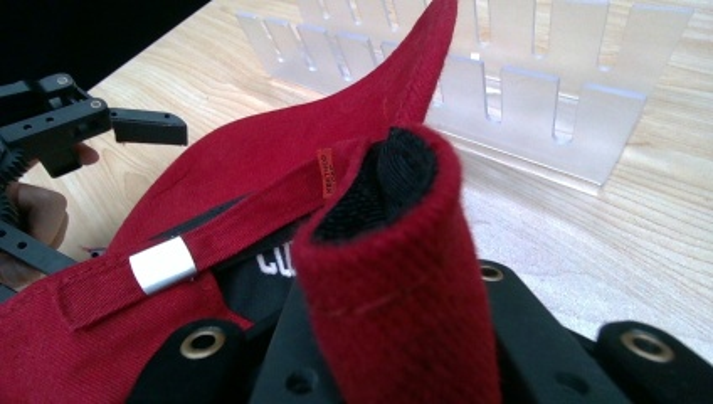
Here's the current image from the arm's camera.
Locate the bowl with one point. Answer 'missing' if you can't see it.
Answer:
missing
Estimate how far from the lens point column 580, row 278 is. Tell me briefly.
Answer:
Roughly 185 mm from the viewpoint.
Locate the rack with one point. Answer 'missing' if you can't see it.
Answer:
column 520, row 93
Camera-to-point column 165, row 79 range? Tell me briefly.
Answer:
402 mm or so.
